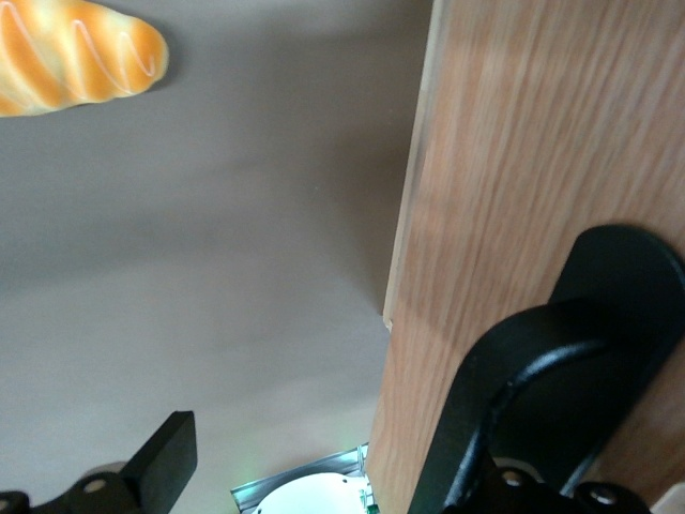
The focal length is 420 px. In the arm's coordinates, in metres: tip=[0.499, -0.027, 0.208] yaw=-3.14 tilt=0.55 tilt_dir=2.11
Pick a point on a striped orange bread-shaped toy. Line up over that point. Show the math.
Striped orange bread-shaped toy: pixel (70, 53)
Spot straight below the gripper: (247, 182)
Offset right in the image ≈ -0.084 m
Offset up in the image ≈ 0.101 m
Image right, in the arm's axes = (cos(yaw), sin(yaw)) = (cos(-3.14), sin(-3.14)) = (-1.000, -0.002)
Image up, in the arm's axes = (-sin(yaw), cos(yaw)) = (0.002, -1.000)
Move = offset right × image right + offset up × image up = -0.084 × (-1.000, -0.002) + 0.101 × (0.002, -1.000) = (0.084, -0.101) m
New position = tip + move = (0.499, -0.027) + (0.084, -0.101) = (0.583, -0.128) m
Length of the move = √(0.084² + (-0.101)²) = 0.131 m
Lined up before the move (within 0.02 m)? 0.131 ≥ 0.02, so no
